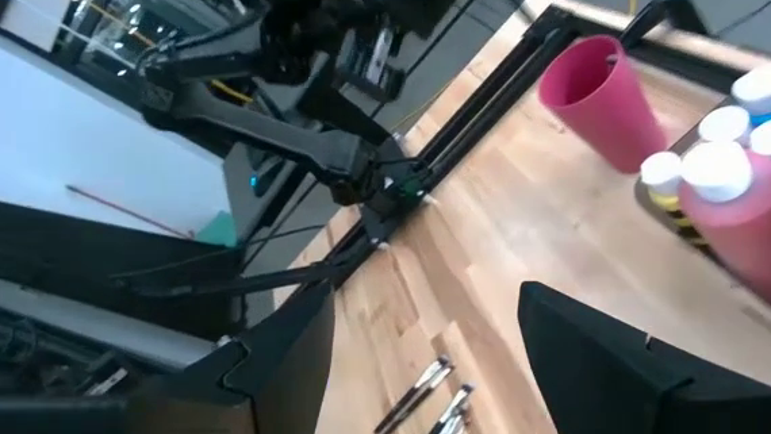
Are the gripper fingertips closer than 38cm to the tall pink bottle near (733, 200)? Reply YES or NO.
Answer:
YES
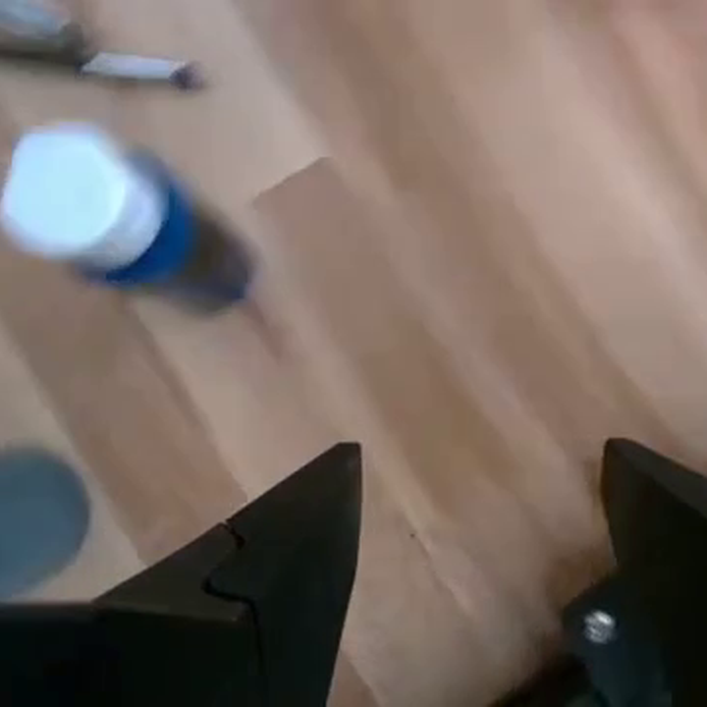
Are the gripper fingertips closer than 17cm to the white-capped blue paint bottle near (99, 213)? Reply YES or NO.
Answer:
YES
